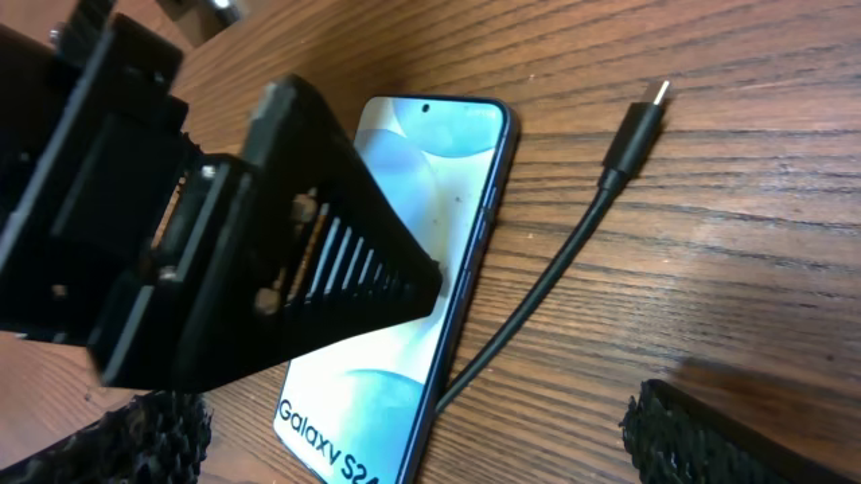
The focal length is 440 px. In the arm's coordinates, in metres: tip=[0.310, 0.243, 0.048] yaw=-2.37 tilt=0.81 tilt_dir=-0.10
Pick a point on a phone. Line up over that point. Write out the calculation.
Phone: at (435, 140)
Going straight down, the gripper lands at: (525, 371)
Offset right in the picture ≈ -0.029 m
Offset up in the picture ≈ 0.081 m
Picture right, in the arm's axes = (cos(yaw), sin(yaw)) = (cos(-2.37), sin(-2.37)) = (-0.717, -0.697)
Picture up, in the arm's axes = (-sin(yaw), cos(yaw)) = (0.697, -0.717)
Move = offset right × picture right + offset up × picture up = -0.029 × (-0.717, -0.697) + 0.081 × (0.697, -0.717) = (0.077, -0.038) m
Goal = tip + move = (0.310, 0.243) + (0.077, -0.038) = (0.387, 0.205) m
Length of the move = √(0.077² + (-0.038)²) = 0.086 m
Lined up before the move (within 0.02 m)? 0.086 ≥ 0.02, so no
